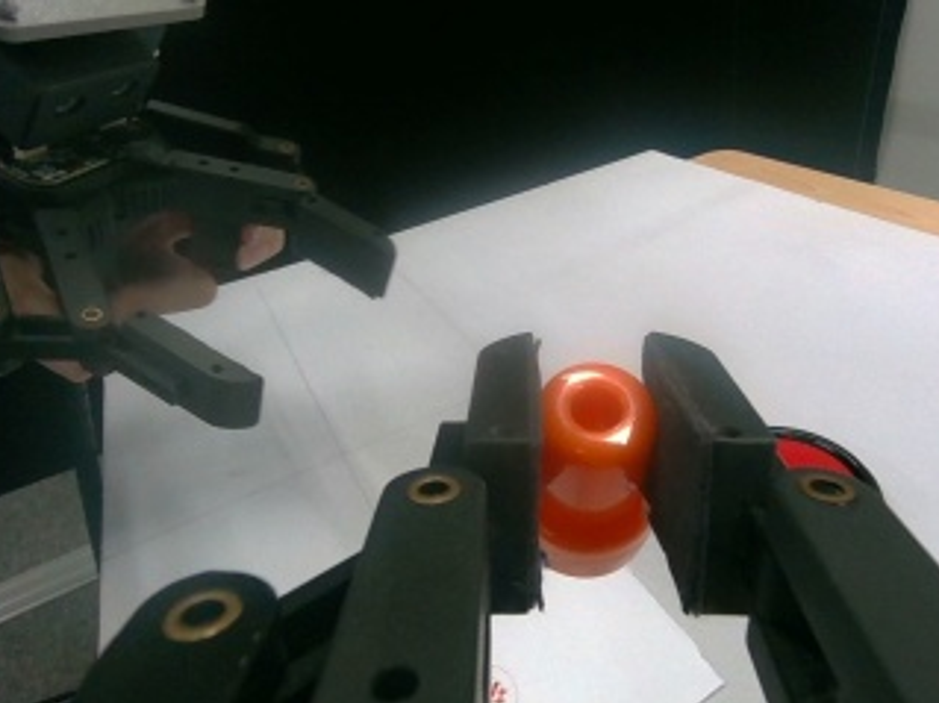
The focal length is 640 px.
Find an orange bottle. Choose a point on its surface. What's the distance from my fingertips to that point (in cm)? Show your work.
Where the fingertips would meet: pixel (584, 401), depth ≈ 11.2 cm
Orange bottle: pixel (593, 401), depth ≈ 9.4 cm
Ahead = object depth − fingertip depth = 9.4 − 11.2 = -1.8 cm
Right of the fingertips ≈ 0.0 cm
Down from the fingertips ≈ -0.1 cm
Straight-line distance = √(ahead² + right² + down²) = √((-1.8)² + 0.0² + (-0.1)²) = 1.8 cm
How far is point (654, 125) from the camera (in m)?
1.015
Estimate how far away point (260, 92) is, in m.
0.637
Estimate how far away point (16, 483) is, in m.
1.343
